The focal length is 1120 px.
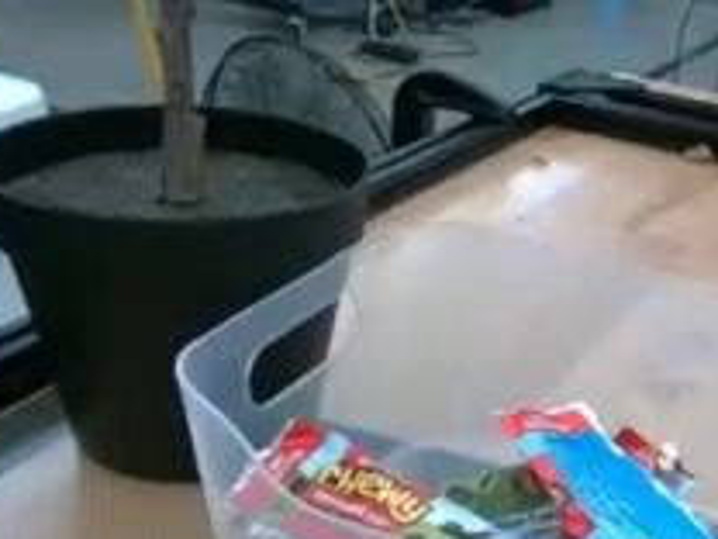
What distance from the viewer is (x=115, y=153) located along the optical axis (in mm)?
429

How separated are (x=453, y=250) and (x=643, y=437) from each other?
0.094 meters

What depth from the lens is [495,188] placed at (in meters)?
0.662

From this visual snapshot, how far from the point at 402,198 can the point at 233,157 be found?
0.213m

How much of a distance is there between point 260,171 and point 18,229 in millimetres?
95

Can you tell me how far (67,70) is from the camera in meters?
3.298

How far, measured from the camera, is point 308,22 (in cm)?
378.2

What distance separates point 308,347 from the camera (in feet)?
1.198

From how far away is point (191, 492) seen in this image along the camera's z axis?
38.1 centimetres

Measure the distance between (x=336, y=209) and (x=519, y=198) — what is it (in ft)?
1.005

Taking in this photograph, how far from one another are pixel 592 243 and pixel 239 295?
0.287m

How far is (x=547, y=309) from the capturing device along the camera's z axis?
388mm

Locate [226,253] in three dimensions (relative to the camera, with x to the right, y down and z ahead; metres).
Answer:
(-0.036, -0.004, 0.339)

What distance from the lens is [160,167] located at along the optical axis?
1.379 feet

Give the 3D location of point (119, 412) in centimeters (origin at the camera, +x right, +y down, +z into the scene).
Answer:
(-7.2, 4.6, 37.3)

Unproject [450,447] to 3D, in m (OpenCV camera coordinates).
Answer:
(0.033, 0.064, 0.404)

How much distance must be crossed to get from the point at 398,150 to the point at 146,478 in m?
0.331

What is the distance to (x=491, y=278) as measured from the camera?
38.9cm
